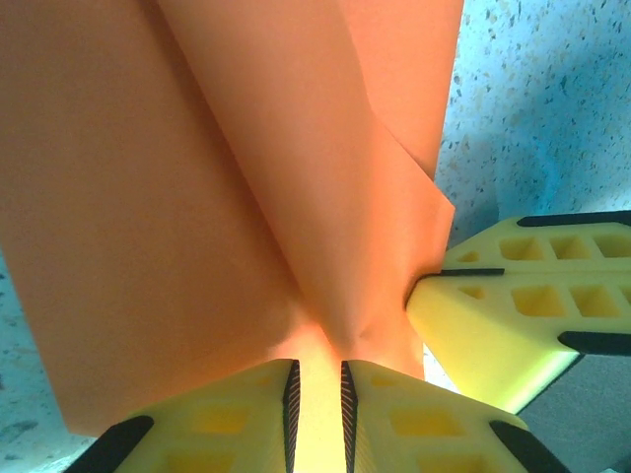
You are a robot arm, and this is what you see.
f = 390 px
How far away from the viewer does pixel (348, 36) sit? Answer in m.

0.07 m

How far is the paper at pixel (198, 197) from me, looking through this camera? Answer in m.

0.07 m

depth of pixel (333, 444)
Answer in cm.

13 cm

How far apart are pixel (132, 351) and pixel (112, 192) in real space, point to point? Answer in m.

0.03 m

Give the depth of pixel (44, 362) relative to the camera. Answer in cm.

7 cm

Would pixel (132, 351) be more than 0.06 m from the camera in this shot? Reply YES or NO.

YES

